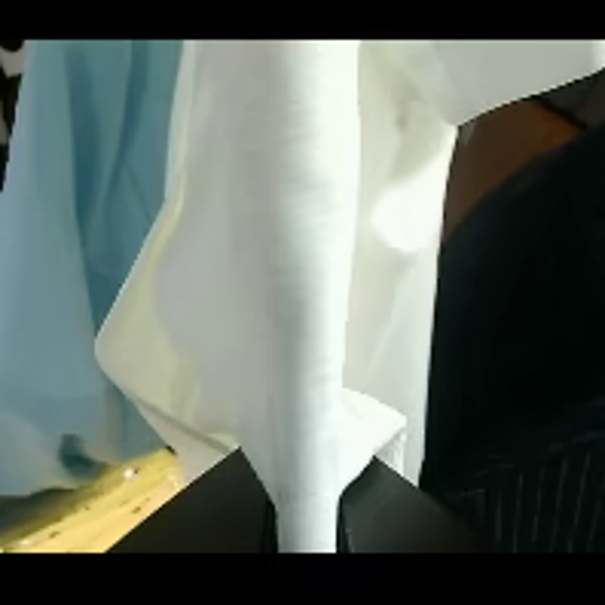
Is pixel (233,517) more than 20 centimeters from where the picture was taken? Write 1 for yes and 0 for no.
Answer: 0
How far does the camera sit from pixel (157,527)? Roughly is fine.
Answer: 11 centimeters
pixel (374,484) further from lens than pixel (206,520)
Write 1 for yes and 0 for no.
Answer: 1
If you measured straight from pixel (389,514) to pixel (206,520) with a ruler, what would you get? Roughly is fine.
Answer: 3 centimeters
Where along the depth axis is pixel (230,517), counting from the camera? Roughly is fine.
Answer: 12 centimeters
